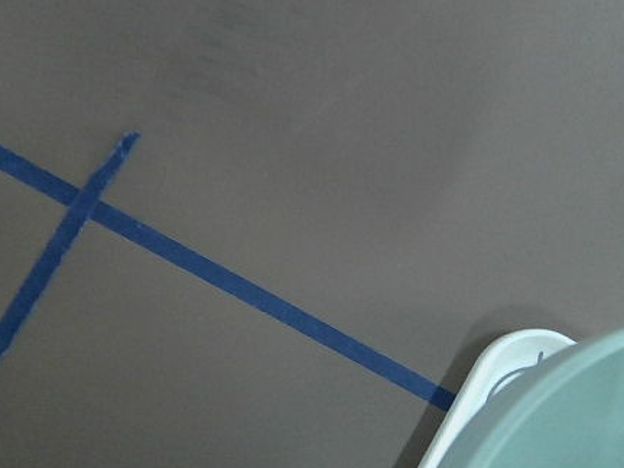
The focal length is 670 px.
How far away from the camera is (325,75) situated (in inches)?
13.04

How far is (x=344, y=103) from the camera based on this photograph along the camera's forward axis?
1.091 feet

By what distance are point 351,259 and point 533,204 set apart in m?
0.101

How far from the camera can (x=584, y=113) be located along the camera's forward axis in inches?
13.73

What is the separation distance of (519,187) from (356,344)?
4.63 inches

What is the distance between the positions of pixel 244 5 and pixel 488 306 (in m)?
0.193

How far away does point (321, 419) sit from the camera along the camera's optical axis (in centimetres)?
33.3

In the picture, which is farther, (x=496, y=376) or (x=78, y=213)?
(x=496, y=376)

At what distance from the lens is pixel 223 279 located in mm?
326

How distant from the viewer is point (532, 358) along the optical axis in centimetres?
34.4

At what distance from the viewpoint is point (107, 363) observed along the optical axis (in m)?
0.320

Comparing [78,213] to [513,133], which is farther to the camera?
[513,133]

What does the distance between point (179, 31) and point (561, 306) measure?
237 mm

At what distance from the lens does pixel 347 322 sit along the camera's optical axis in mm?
334

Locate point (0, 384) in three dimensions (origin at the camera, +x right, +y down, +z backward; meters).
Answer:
(-0.142, 0.069, -0.314)

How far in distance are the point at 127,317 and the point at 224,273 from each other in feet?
0.161

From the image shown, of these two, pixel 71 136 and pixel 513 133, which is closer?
pixel 71 136

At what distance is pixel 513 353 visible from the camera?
341 mm

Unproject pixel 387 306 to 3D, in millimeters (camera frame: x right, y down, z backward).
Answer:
(38, 37, -336)

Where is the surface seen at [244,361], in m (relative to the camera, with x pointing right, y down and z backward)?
(-0.032, 0.062, -0.328)

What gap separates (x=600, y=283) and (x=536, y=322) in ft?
0.136
